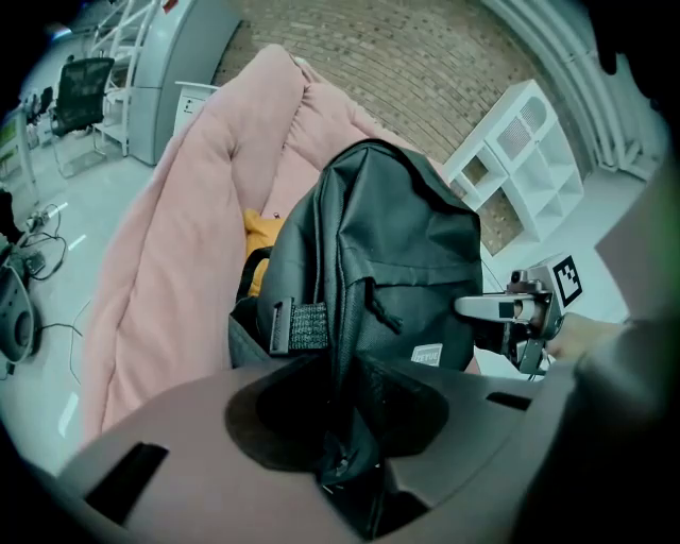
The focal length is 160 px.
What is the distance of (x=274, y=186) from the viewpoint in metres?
0.300

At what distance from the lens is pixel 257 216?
0.248m

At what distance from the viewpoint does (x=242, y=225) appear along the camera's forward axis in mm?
225

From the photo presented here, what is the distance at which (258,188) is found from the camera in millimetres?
254

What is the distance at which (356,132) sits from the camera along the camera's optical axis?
30.6 centimetres

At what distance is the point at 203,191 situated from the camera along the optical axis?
147 millimetres

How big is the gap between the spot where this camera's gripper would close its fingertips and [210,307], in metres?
0.136

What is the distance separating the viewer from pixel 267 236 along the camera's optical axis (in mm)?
237

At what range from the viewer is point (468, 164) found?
860 millimetres

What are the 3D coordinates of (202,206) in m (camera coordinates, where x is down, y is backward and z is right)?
(-0.077, -0.146, -0.160)

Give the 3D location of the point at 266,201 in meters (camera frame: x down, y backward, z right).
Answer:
(-0.144, -0.294, -0.148)

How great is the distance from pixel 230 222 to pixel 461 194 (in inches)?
57.92

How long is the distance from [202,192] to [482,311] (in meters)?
0.354

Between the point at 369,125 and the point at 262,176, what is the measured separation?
0.939 ft

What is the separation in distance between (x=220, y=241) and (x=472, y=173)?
153.2 centimetres

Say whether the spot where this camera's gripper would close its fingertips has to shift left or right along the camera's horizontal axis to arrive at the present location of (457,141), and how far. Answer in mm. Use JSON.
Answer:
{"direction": "right", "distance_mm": 849}

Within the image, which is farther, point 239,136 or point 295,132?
point 295,132

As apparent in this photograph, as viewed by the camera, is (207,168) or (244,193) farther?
(244,193)

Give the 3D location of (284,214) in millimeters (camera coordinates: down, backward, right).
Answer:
(-121, -314, -114)

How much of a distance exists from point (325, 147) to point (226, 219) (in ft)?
0.899

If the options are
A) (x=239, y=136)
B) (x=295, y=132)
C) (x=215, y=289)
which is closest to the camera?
(x=215, y=289)

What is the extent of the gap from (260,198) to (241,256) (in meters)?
0.133

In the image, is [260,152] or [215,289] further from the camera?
[260,152]

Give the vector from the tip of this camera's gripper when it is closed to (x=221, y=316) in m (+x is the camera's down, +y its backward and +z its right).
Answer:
(-0.009, -0.028, -0.127)

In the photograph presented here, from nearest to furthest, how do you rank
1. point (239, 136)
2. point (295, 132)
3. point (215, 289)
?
point (215, 289), point (239, 136), point (295, 132)

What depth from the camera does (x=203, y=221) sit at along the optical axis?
0.147m
